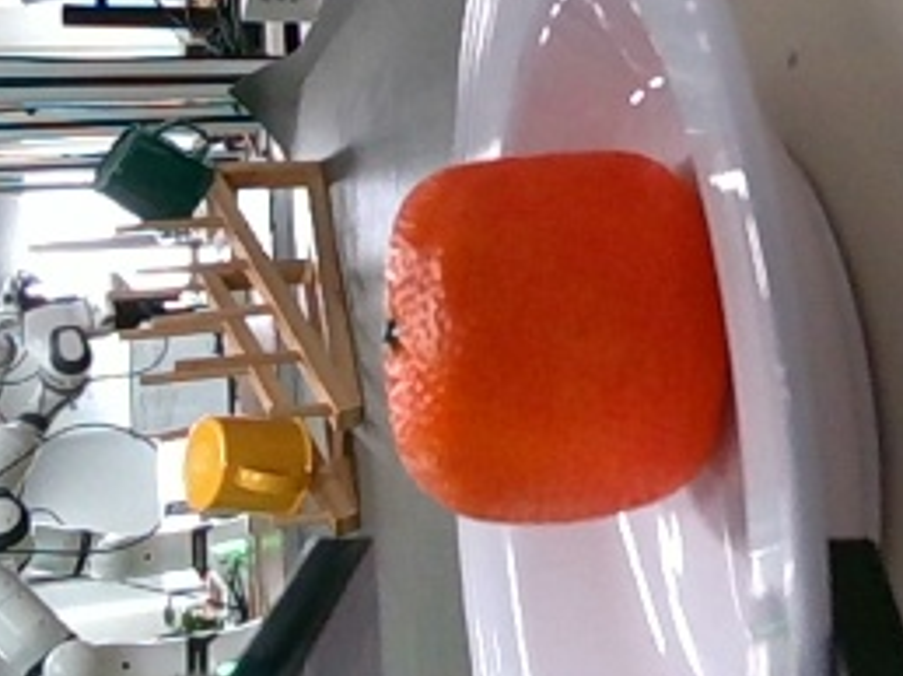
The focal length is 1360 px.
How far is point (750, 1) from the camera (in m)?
0.23
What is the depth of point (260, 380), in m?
1.01
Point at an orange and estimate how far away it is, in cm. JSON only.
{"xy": [561, 341], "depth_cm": 22.0}
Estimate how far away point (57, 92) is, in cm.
140.0
